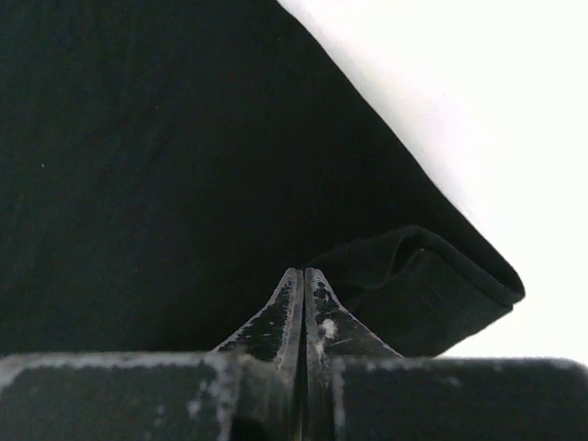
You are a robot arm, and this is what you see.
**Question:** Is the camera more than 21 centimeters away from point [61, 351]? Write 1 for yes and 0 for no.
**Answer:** 1

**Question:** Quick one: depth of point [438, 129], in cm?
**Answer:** 20.1 centimeters

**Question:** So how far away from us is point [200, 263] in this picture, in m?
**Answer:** 0.273 meters

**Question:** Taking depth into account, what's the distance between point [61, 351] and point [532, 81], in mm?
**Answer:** 356 millimeters

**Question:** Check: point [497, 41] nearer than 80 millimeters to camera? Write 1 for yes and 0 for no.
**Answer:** 0

